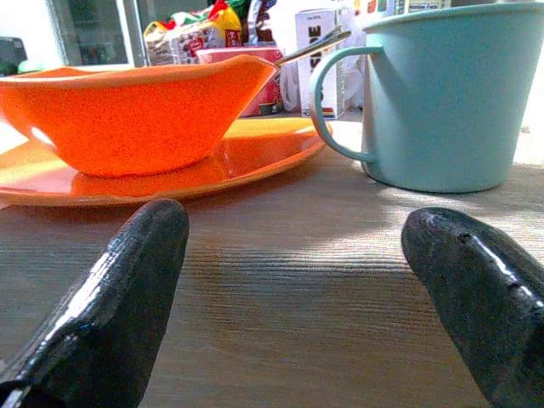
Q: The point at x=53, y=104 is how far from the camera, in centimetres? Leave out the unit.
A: 15.3
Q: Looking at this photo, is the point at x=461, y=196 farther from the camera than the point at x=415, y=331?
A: Yes.
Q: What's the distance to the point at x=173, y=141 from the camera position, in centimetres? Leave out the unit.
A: 18.9
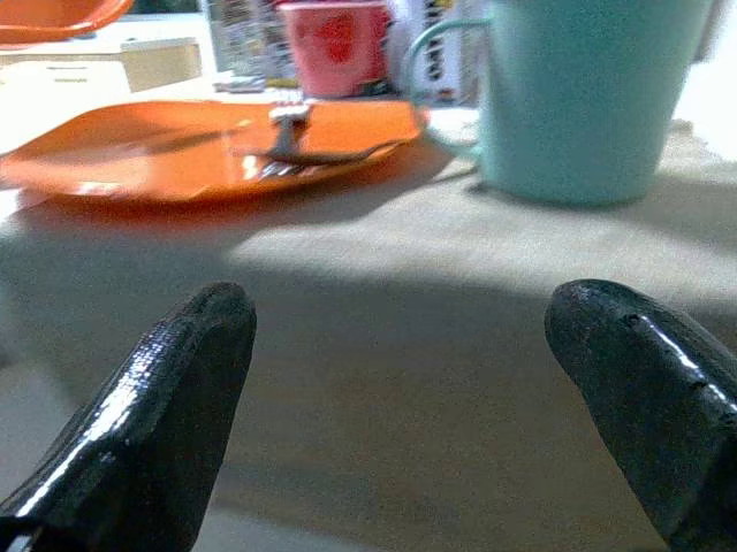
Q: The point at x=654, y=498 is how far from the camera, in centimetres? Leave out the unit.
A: 7.1
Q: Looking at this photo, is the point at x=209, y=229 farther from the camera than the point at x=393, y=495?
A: No.
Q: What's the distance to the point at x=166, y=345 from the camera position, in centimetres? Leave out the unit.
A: 6.8
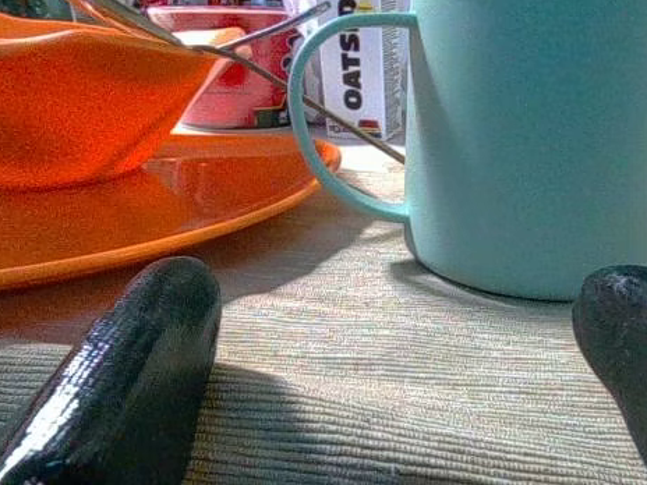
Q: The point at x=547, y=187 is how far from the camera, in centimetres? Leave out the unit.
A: 13.1
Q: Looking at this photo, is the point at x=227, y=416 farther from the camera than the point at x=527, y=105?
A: No.
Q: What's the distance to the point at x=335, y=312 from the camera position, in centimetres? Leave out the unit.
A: 13.5
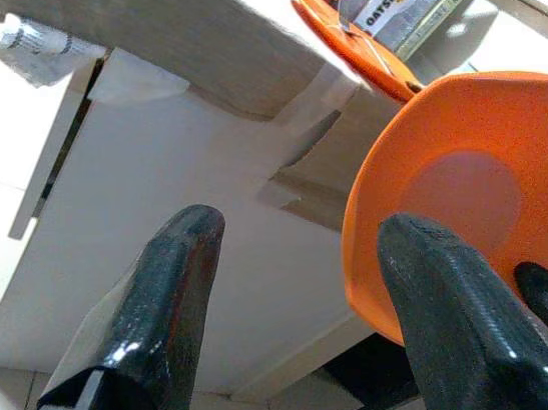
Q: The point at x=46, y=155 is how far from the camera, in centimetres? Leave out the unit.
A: 46.6
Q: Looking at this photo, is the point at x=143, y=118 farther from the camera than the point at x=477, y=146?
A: Yes.
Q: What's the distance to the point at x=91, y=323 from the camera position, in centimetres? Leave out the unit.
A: 6.3
